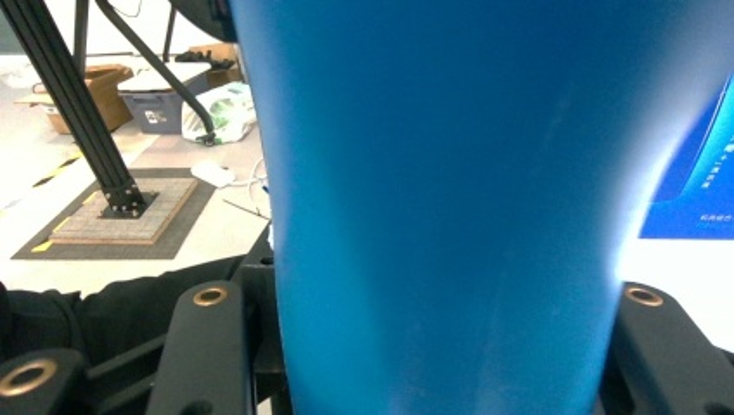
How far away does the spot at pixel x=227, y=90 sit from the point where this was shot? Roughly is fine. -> about 8 ft
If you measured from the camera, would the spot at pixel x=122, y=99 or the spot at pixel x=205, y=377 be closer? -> the spot at pixel x=205, y=377
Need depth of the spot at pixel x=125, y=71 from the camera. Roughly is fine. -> about 8 ft
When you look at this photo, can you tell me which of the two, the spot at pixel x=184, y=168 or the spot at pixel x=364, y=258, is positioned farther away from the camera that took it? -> the spot at pixel x=184, y=168
